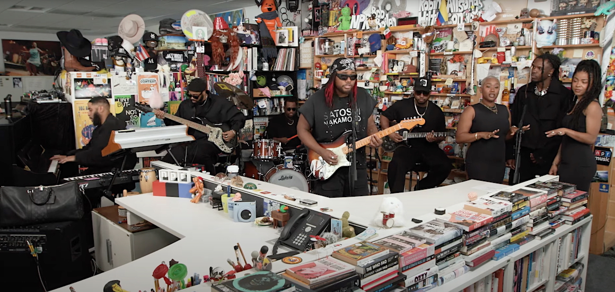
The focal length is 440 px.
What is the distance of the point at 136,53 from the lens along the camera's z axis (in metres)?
5.62

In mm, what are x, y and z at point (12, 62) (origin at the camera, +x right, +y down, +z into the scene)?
(-8221, -2334, 12328)

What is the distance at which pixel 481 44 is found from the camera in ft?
17.2

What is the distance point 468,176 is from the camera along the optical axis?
4082 millimetres

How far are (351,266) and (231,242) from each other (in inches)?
40.3

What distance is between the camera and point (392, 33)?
6.23 m

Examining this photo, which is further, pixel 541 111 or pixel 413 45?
pixel 413 45

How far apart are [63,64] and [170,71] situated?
1247 millimetres

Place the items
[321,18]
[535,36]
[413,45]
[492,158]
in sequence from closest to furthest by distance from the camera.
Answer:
[492,158] < [535,36] < [413,45] < [321,18]

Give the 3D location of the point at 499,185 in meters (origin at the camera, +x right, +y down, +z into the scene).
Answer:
(1.37, 0.28, 3.17)

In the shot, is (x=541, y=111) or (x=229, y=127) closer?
(x=541, y=111)

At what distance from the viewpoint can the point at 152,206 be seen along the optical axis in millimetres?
3129

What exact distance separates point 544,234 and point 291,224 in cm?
145

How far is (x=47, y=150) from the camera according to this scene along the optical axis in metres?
5.31

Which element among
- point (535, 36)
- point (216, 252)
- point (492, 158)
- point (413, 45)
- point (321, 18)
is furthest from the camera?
point (321, 18)

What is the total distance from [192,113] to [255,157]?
2.99ft

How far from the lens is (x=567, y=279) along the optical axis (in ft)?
9.42

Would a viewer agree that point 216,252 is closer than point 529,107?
Yes

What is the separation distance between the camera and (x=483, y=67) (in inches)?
208

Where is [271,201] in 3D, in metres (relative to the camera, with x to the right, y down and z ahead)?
(-0.23, 0.34, 2.76)

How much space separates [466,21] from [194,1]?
5325 mm

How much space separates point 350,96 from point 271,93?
3.75 metres

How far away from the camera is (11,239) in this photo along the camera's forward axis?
305cm
